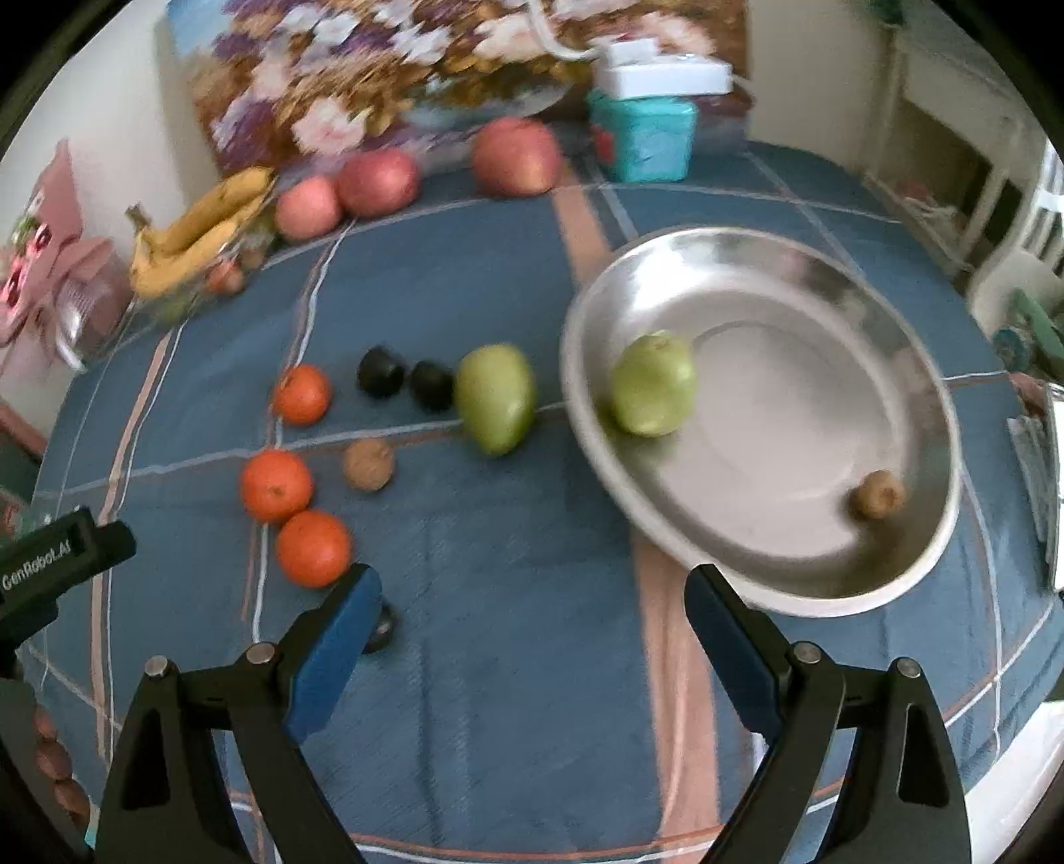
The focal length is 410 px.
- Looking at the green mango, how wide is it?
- approximately 1.5 inches
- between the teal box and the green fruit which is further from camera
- the teal box
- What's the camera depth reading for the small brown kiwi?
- approximately 5.5 inches
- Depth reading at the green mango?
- approximately 6.7 inches
